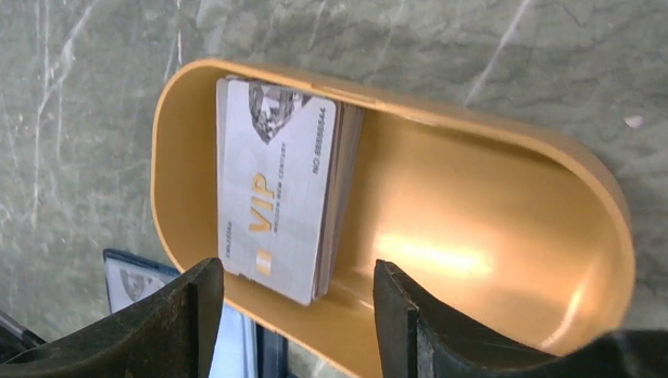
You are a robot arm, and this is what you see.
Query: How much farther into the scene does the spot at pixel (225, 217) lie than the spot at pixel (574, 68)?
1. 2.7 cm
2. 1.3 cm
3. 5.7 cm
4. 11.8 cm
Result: 3. 5.7 cm
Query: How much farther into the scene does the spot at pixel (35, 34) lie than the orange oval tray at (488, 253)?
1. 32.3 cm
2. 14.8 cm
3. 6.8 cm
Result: 2. 14.8 cm
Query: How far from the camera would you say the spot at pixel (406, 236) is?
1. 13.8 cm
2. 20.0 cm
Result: 2. 20.0 cm
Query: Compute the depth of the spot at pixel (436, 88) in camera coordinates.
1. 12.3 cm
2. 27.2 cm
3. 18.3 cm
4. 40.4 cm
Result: 3. 18.3 cm
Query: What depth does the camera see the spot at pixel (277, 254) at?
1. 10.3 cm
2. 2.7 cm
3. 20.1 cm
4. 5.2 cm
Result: 3. 20.1 cm
